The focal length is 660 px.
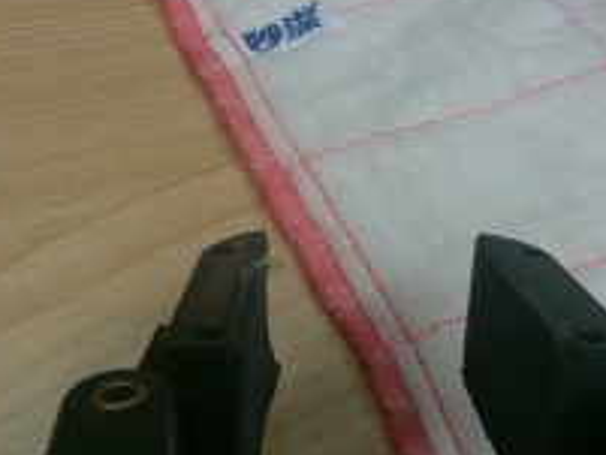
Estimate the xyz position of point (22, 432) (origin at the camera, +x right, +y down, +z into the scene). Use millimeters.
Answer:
(-48, 35, 110)

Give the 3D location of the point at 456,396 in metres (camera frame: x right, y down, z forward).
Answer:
(0.029, 0.031, 0.120)

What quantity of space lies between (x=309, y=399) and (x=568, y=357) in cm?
5.8

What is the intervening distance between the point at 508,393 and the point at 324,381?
0.142 feet

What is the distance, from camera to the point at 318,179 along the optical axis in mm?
148

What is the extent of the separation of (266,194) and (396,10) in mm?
75

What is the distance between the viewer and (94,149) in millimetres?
148

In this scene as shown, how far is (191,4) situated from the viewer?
0.181m

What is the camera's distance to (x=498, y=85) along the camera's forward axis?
0.171 meters

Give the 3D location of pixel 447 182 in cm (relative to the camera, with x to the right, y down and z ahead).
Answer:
(3.3, -1.0, 15.0)

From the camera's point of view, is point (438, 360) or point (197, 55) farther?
point (197, 55)

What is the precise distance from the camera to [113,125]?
6.02 inches

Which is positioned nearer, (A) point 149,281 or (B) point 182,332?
(B) point 182,332

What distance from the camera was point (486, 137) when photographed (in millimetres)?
159

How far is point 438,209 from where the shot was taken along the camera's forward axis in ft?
0.477

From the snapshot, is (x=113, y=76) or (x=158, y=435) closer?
(x=158, y=435)

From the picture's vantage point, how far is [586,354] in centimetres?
6.9

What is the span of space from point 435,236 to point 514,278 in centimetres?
5.7

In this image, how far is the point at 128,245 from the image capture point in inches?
5.28

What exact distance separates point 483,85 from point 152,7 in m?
0.090

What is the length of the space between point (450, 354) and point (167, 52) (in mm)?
103

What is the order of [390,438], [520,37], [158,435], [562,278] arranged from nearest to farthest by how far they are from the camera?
[158,435] < [562,278] < [390,438] < [520,37]

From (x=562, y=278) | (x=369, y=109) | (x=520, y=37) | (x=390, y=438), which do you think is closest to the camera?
(x=562, y=278)
